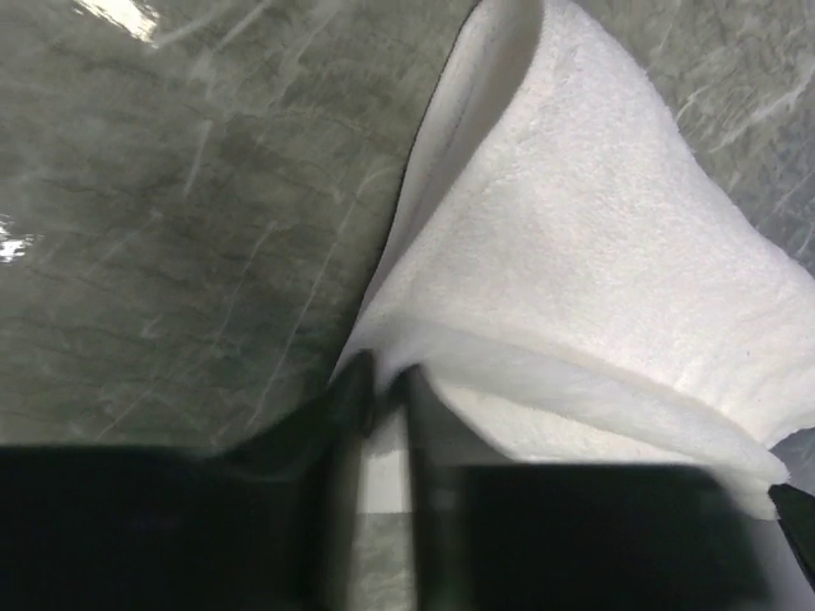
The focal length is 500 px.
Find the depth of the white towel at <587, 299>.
The white towel at <587, 299> sits about 19.2 cm away.
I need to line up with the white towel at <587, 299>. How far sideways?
Probably 7.5 cm right.
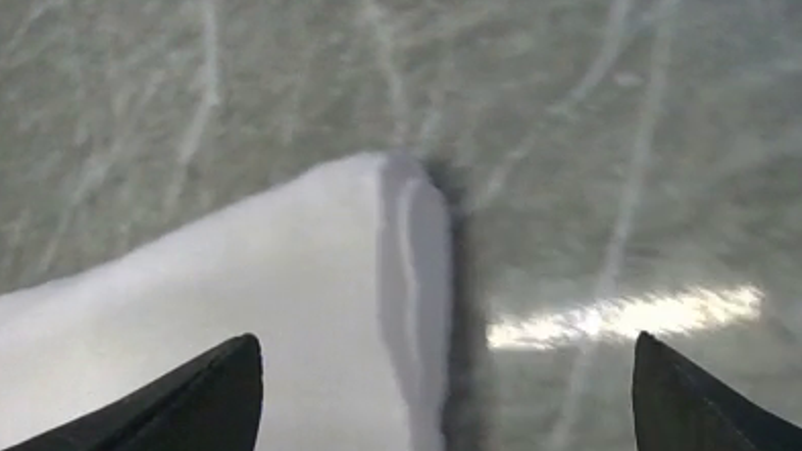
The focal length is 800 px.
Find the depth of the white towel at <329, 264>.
The white towel at <329, 264> sits about 32.7 cm away.
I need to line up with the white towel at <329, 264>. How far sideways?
Probably 5.3 cm left.
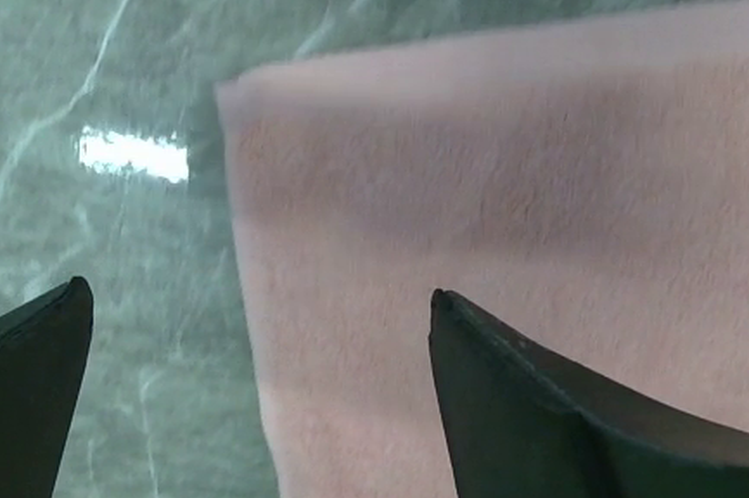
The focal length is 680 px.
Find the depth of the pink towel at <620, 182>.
The pink towel at <620, 182> sits about 18.0 cm away.
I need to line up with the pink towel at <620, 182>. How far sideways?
Probably 9.5 cm right.
